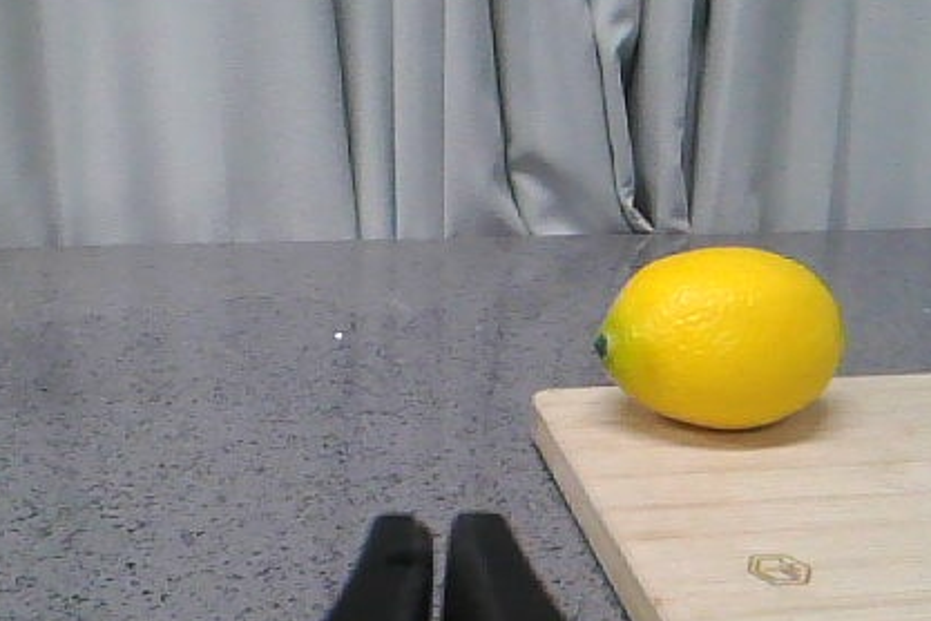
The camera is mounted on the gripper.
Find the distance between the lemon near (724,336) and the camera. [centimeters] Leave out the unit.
37
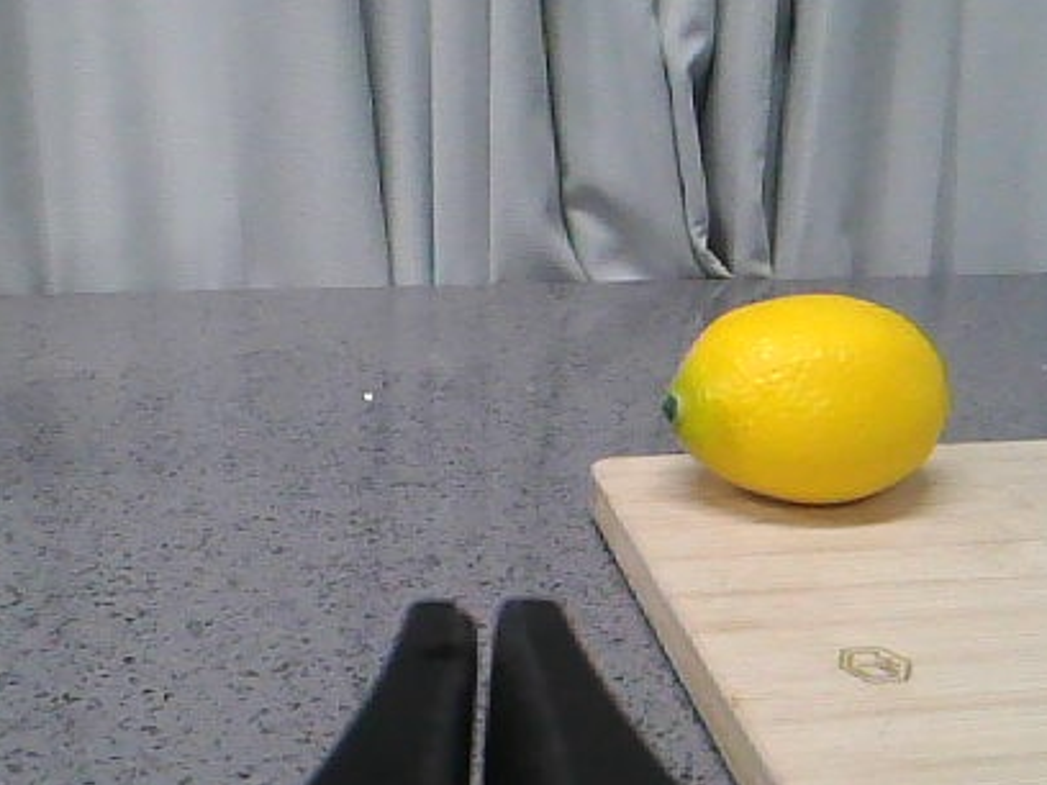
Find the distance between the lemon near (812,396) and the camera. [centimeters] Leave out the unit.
37
